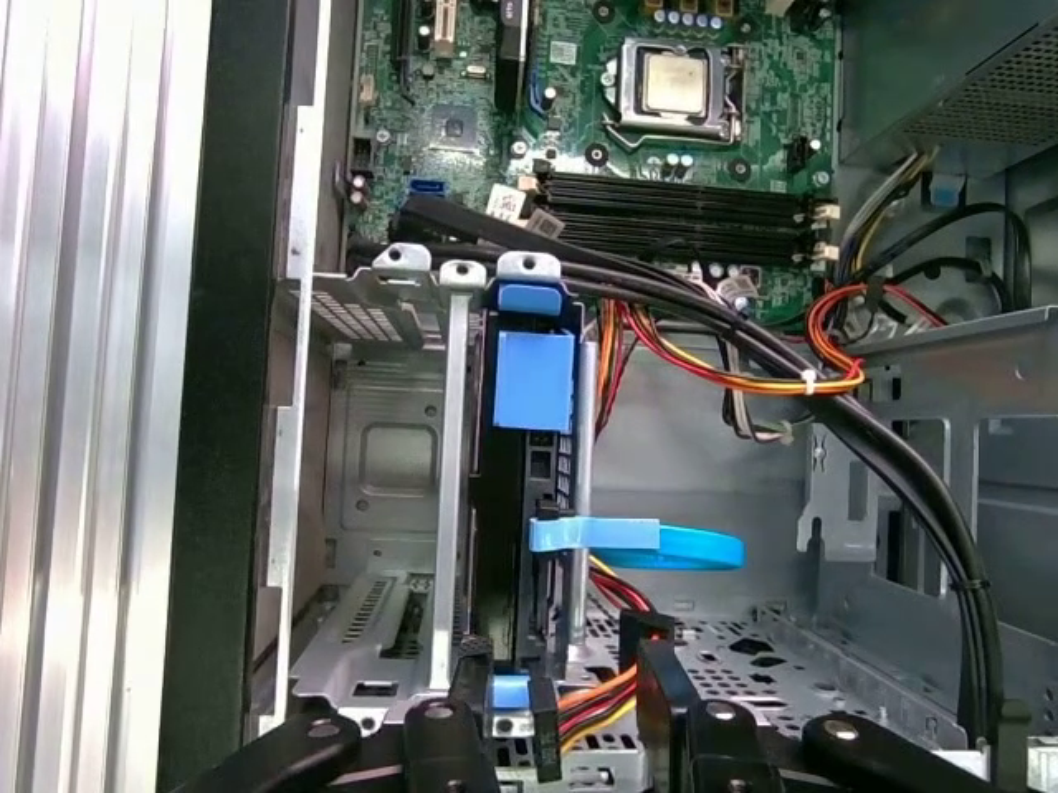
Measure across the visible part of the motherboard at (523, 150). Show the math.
True span ≈ 24.3 cm
Opposite edges: (350, 143), (831, 164)
Span in pixels = √((831 − 350)² + (164 − 143)²) = 481 px
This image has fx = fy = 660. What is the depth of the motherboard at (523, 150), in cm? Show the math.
Distance = focal length × true span ÷ span in pixels = 660 × 24.3 ÷ 481 = 33.3 cm
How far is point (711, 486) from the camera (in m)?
0.343
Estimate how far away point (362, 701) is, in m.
0.172
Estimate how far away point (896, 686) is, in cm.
22.7
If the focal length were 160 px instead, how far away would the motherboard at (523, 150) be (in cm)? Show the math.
Distance = focal length × true span ÷ span in pixels = 160 × 24.3 ÷ 481 = 8.1 cm
